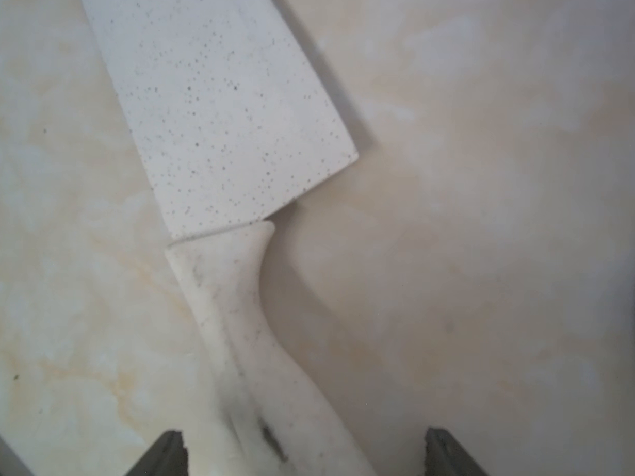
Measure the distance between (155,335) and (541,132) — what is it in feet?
0.456

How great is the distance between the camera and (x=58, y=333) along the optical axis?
0.421ft

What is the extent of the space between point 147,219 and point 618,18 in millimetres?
165

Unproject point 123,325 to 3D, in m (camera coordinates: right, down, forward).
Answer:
(-0.069, 0.029, 0.123)

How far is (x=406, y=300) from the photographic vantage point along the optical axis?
0.348ft

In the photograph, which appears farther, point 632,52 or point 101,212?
point 101,212

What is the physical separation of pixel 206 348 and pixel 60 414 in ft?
0.203

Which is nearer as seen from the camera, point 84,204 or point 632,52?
point 632,52

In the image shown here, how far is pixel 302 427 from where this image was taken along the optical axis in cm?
9.3

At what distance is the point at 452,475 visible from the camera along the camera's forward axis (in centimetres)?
7.6

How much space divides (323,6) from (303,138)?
0.164ft

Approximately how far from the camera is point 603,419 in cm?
9.2

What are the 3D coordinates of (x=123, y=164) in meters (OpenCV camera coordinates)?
(-0.075, -0.027, 0.132)

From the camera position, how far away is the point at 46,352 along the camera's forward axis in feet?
0.420

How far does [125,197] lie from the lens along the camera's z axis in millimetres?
130

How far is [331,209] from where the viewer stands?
114 mm

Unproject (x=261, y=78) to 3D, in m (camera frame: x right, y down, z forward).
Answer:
(-0.019, -0.052, 0.119)

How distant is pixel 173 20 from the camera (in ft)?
0.428

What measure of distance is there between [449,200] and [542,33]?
0.190ft

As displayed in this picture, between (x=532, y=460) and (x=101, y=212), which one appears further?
(x=101, y=212)

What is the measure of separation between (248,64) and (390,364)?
10.4cm
